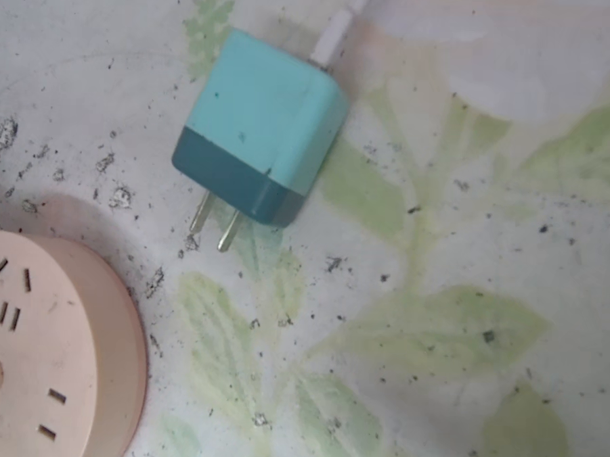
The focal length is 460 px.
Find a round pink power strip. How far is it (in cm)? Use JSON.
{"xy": [22, 345], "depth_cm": 16.2}
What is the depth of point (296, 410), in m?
0.16
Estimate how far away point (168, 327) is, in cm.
17.6
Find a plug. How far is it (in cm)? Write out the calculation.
Location: (270, 111)
Opposite edges: (187, 119), (314, 180)
Span in pixels = √((314 − 187)² + (180 − 119)²) = 141 px
Real span ≈ 4.4 cm
Depth = focal length × real span / span in pixels = 460 × 4.4 / 141 = 14.4 cm
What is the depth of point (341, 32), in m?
0.14
